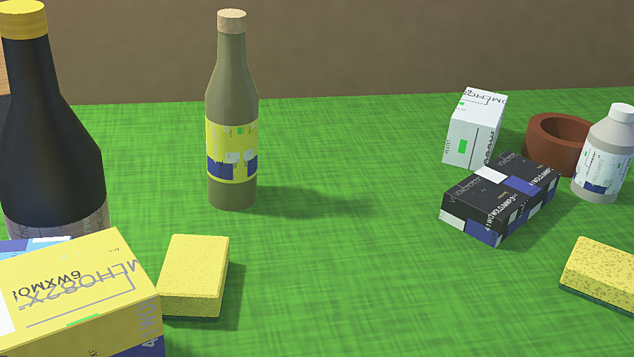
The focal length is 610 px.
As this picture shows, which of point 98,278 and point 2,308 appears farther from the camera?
point 98,278

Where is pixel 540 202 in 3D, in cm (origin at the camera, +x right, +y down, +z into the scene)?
(28.1, 3.0, 77.3)

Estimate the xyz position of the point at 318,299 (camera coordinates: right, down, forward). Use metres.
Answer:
(0.002, 0.122, 0.620)

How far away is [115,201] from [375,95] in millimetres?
489

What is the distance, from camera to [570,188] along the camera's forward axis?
0.835 meters

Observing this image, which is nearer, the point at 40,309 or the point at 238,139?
the point at 40,309

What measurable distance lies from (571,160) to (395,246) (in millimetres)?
314

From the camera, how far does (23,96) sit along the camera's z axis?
0.416m

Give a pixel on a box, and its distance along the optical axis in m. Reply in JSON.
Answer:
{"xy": [474, 129], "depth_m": 0.826}

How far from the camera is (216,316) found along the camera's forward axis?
0.579m

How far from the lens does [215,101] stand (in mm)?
664

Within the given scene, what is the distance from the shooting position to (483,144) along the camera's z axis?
0.831 meters

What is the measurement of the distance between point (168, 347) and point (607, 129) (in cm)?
58.2

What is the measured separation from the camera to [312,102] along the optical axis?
1.006 metres

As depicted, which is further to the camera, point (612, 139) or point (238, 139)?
point (612, 139)

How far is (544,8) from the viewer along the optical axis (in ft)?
3.381

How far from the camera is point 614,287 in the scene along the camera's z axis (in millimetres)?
624

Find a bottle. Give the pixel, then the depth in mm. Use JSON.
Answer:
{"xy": [606, 156], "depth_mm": 774}

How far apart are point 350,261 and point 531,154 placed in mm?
360
